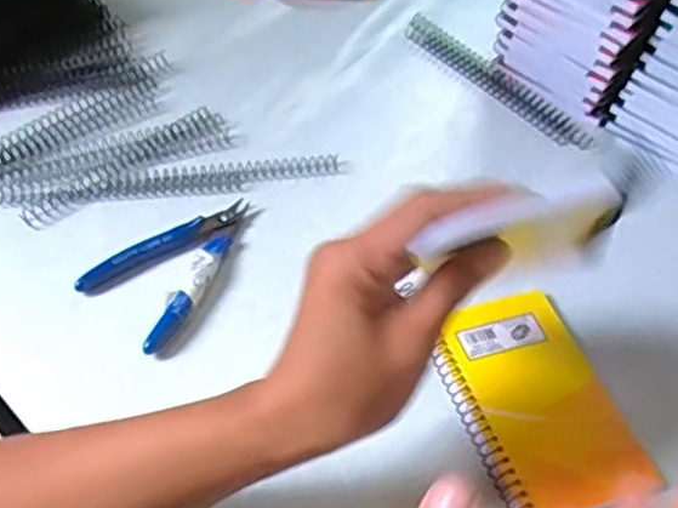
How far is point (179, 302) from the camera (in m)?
0.45
